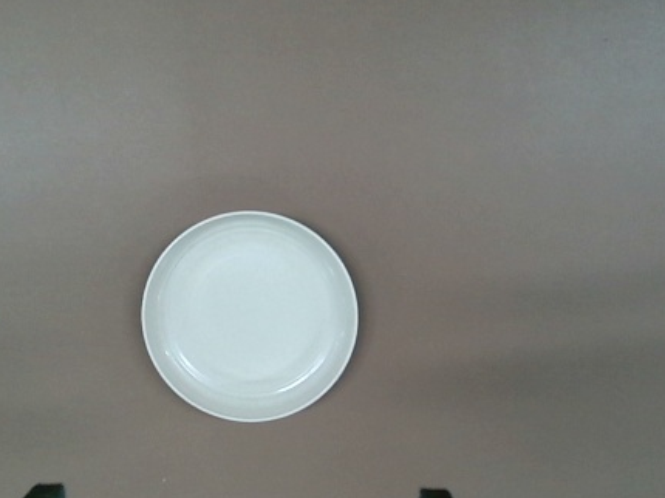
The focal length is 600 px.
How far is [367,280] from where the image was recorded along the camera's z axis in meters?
0.569

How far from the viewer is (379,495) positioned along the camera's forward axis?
595mm

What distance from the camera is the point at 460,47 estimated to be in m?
0.551

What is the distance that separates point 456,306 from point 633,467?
247mm

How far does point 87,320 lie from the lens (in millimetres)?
558

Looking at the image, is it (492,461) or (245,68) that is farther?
(492,461)

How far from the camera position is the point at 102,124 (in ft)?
1.767

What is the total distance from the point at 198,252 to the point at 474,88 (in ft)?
0.951

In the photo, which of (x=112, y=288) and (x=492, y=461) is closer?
(x=112, y=288)

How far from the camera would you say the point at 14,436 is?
567mm

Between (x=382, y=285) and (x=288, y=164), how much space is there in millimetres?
143

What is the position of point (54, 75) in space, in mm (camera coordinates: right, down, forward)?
(-251, -158, 531)

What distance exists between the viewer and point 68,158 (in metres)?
0.540

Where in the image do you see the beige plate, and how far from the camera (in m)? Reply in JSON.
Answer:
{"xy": [248, 316], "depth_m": 0.562}

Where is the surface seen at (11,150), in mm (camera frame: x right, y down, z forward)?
(-297, -91, 536)

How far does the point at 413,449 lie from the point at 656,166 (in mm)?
349

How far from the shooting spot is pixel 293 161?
1.815 ft
